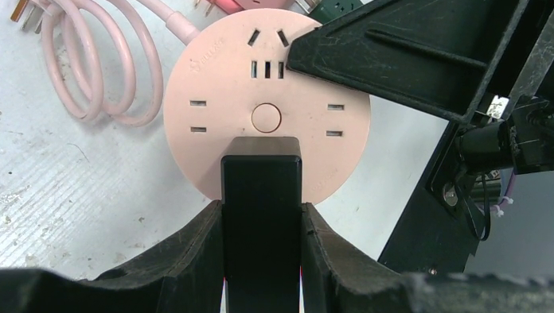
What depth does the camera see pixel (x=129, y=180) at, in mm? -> approximately 271 millimeters
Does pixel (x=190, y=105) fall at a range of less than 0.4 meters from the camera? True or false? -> true
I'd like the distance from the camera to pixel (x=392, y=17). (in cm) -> approximately 14.6 centimeters
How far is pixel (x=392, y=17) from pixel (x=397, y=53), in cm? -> approximately 1.5 centimeters
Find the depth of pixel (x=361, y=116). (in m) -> approximately 0.165 meters
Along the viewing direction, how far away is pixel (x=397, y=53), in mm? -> approximately 149 millimeters
